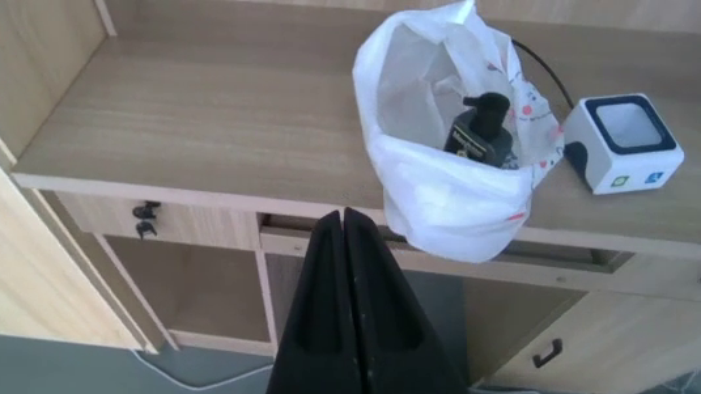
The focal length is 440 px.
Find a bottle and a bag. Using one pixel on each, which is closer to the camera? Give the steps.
Bottle: pixel (478, 136), depth ≈ 47.5 cm
Bag: pixel (434, 59), depth ≈ 64.5 cm
Compare the depths: 47.5 < 64.5
Closer to the camera: bottle
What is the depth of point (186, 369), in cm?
115.6
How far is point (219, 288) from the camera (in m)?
1.148
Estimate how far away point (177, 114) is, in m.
0.636
